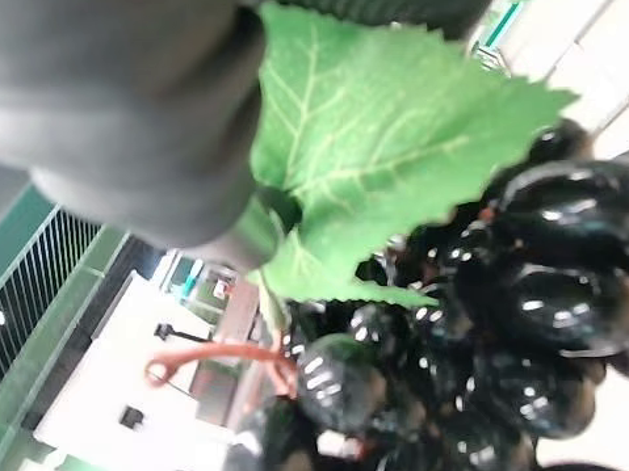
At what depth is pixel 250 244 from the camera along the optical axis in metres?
0.088

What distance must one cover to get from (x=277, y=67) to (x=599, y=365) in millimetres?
102

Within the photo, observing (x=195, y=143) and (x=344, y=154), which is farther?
(x=344, y=154)

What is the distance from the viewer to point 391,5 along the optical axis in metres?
0.081

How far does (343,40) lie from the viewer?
0.087 metres

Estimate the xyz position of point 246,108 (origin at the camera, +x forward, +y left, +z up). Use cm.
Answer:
(6.3, 1.0, 1.9)

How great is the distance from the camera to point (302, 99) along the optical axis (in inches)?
3.68

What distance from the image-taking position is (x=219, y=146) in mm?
61

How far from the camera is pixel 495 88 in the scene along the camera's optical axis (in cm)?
8.7

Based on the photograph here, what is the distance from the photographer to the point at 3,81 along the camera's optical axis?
0.144 ft

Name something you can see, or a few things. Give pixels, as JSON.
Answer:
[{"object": "green leaf", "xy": [377, 151]}]

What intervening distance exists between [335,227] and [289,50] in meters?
0.041

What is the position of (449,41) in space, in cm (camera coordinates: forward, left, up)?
(9.1, -2.8, 4.1)

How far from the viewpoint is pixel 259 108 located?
6.8 cm

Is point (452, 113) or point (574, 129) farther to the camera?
point (574, 129)

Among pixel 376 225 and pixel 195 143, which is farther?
pixel 376 225

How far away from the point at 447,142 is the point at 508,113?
1.2cm

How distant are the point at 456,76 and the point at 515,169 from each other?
0.131 feet
